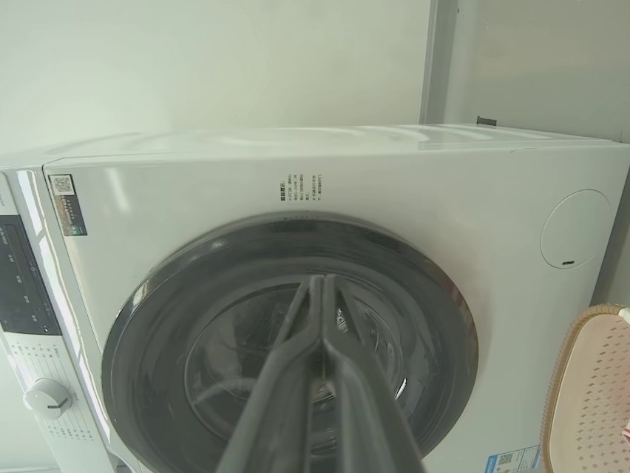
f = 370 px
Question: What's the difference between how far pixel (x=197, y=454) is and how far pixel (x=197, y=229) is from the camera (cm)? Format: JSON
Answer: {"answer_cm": 8.8}

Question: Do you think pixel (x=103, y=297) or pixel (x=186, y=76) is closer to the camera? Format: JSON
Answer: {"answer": "pixel (x=103, y=297)"}

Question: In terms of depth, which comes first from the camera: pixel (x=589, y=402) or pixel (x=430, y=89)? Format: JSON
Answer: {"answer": "pixel (x=589, y=402)"}

